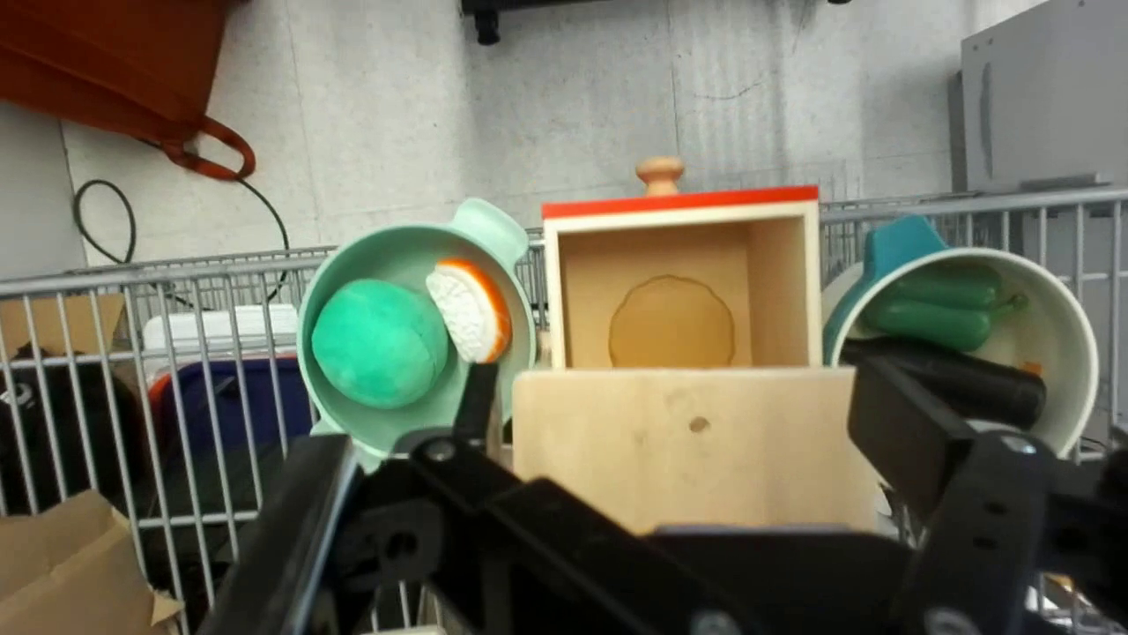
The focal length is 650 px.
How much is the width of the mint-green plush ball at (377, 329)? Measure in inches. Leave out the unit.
2.5
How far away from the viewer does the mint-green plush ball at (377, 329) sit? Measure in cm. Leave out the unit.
30.3
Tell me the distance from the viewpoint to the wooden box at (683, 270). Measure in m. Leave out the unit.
0.344
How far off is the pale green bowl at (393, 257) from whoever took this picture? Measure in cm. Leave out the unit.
33.4
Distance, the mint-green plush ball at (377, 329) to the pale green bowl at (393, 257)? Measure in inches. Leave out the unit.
1.9
